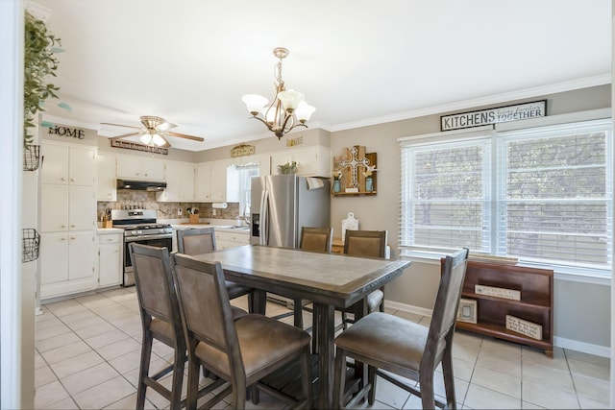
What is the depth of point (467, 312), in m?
3.01
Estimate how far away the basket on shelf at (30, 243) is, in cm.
135.5
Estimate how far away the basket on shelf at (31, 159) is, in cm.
133.5
